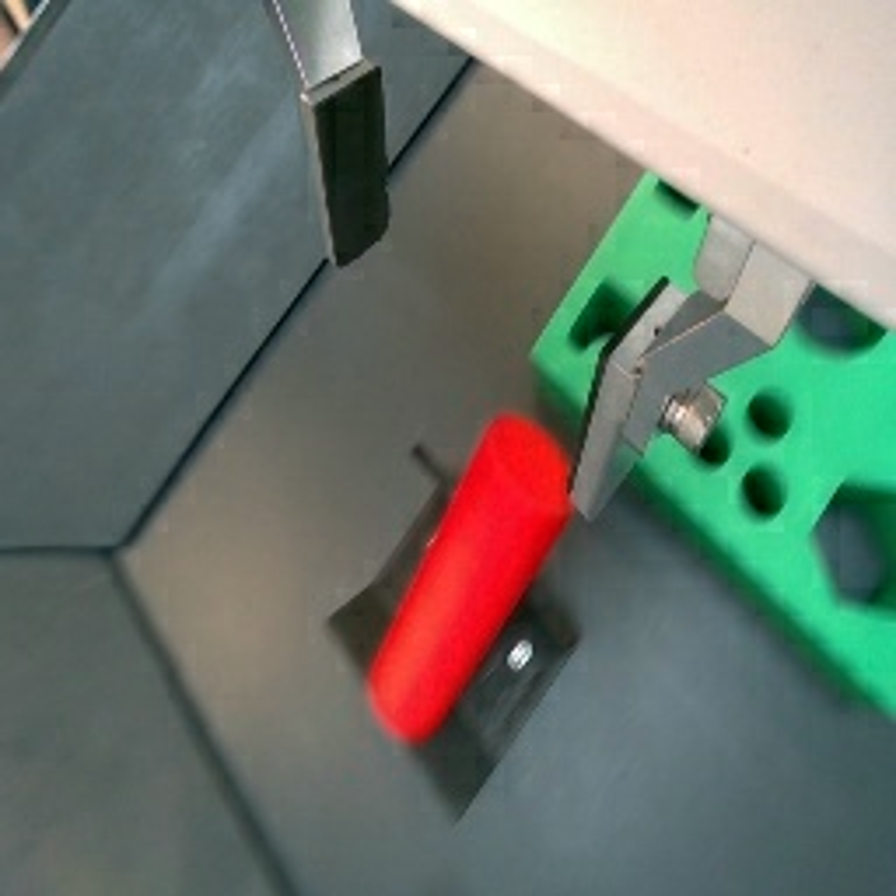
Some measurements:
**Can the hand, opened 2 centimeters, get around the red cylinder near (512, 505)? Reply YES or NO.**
NO

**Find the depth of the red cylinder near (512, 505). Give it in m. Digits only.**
0.238

